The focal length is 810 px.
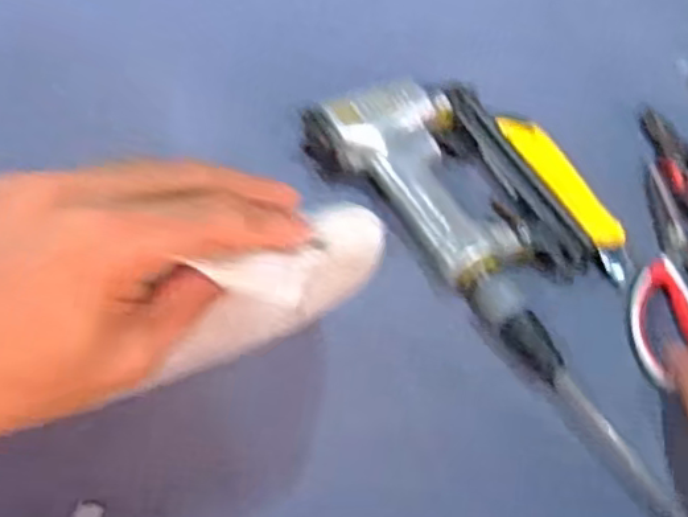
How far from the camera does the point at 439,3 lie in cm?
74.7

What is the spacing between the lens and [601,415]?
470 millimetres

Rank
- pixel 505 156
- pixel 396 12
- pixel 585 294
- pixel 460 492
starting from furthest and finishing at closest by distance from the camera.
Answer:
pixel 396 12 → pixel 505 156 → pixel 585 294 → pixel 460 492

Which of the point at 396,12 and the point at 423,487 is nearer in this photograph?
the point at 423,487

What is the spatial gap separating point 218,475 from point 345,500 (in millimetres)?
71

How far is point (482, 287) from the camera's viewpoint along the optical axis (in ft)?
1.677

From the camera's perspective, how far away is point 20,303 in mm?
268

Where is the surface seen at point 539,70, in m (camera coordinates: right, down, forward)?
(0.170, -0.164, 0.685)

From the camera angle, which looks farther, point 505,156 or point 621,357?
point 505,156

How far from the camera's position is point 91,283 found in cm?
27.5

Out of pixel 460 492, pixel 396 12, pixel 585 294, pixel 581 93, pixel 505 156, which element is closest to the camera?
pixel 460 492

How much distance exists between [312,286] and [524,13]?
0.480 metres

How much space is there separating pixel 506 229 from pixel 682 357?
0.142 m

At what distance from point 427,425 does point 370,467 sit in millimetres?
40

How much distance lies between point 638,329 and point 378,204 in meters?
0.200

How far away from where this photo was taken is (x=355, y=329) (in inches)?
20.26

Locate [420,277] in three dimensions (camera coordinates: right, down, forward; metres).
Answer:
(0.053, 0.013, 0.555)

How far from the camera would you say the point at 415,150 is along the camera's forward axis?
573mm

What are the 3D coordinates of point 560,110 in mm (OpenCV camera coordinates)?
(180, -124, 654)

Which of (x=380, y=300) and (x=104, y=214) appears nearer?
(x=104, y=214)

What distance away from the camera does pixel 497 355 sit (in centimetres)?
50.2

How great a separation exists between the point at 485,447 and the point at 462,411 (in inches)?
0.99

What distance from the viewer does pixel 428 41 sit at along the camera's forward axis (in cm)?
72.9
